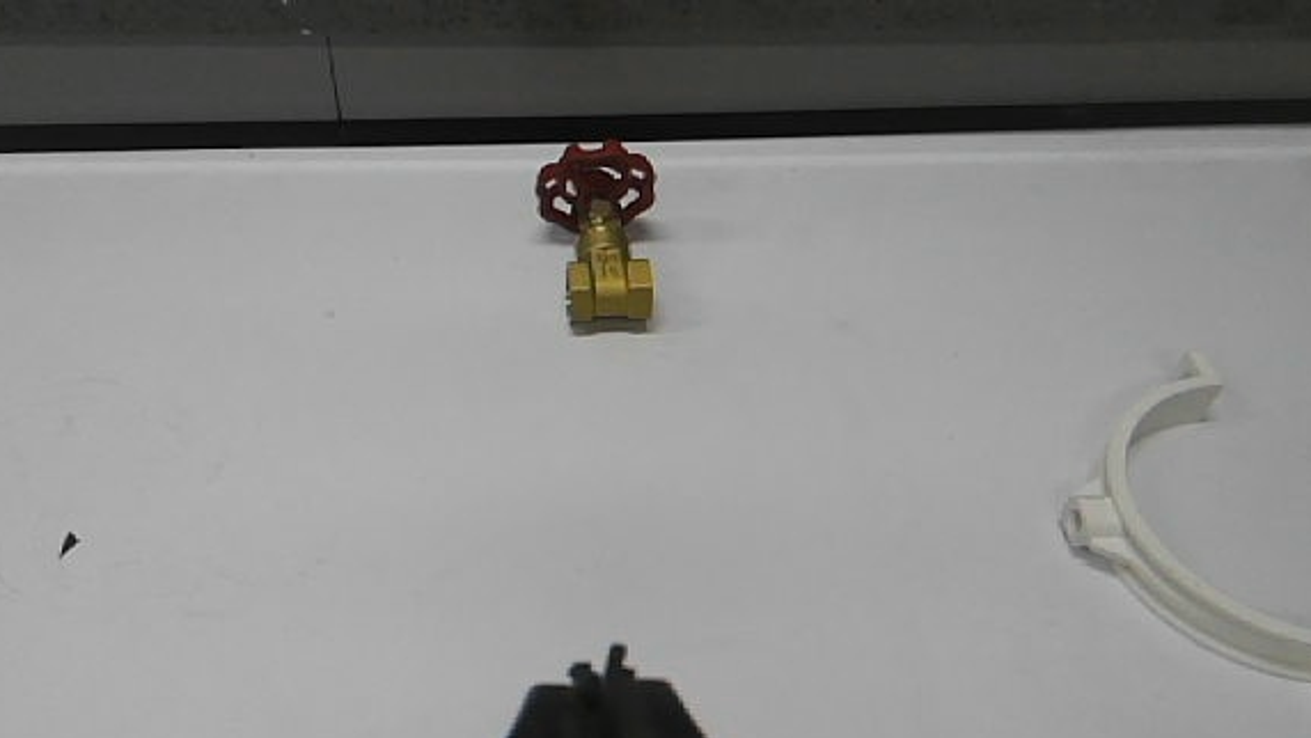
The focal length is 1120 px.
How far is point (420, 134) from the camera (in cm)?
54.6
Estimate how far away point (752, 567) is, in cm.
39.1
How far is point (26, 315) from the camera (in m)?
0.460
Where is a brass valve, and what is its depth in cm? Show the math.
Location: (594, 189)
Edges: (594, 148), (601, 317)
Span in the image = √((601 - 594)² + (317 - 148)²) = 169 px
Real span ≈ 7.3 cm
Depth = focal length × real span / span in the image = 1120 × 7.3 / 169 = 48.4 cm
